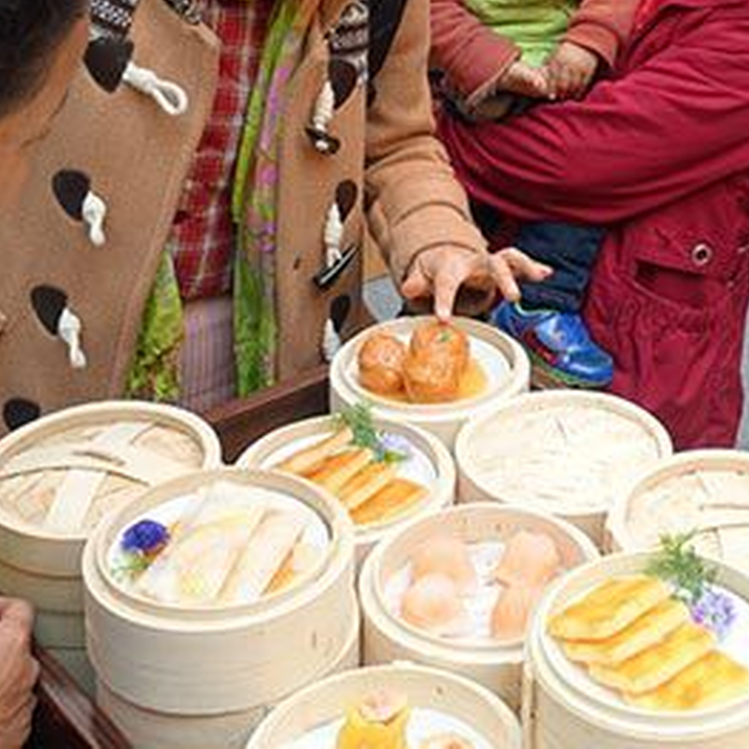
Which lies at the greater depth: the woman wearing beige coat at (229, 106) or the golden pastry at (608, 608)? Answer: The woman wearing beige coat
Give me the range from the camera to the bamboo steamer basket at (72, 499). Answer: 5.8 ft
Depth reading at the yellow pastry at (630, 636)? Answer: 5.1 ft
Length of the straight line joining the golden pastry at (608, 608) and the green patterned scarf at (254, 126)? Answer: 1.9 ft
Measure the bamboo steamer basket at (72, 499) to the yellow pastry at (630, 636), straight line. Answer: 1.5 ft
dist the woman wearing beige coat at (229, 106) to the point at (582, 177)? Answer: 1.2 ft
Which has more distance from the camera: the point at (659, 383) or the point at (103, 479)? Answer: The point at (659, 383)
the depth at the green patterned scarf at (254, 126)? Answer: 6.5 ft
